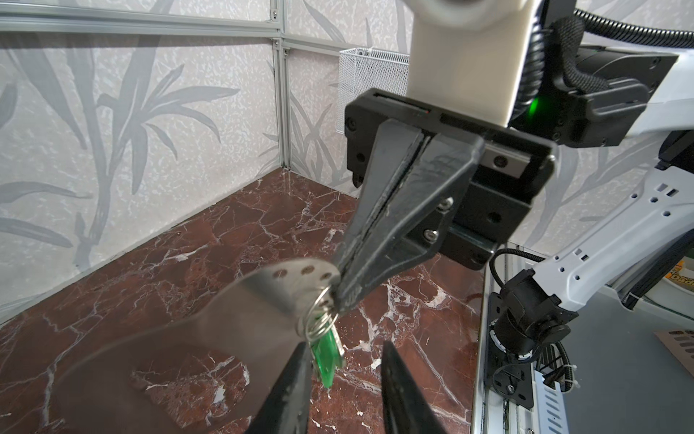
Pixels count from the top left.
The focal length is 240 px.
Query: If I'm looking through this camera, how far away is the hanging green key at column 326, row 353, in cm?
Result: 9.8
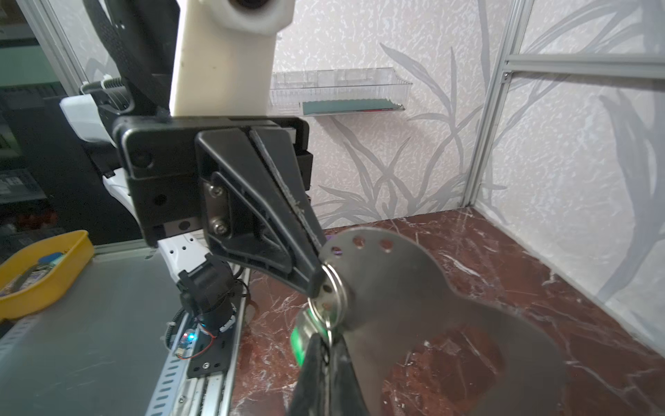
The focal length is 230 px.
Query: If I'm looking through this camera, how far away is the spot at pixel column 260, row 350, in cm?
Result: 43.9
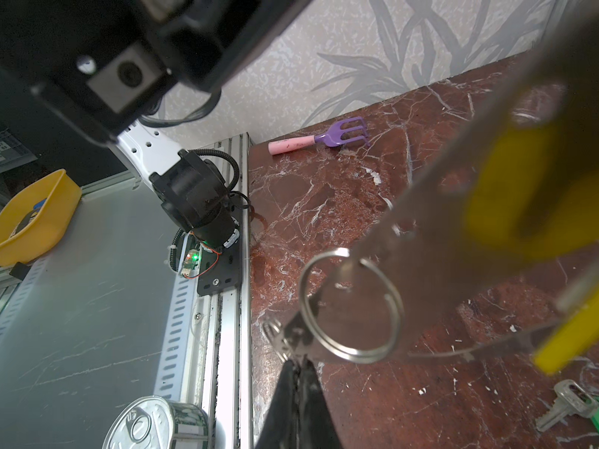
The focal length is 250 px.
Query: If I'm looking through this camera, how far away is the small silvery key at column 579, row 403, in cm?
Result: 22.0
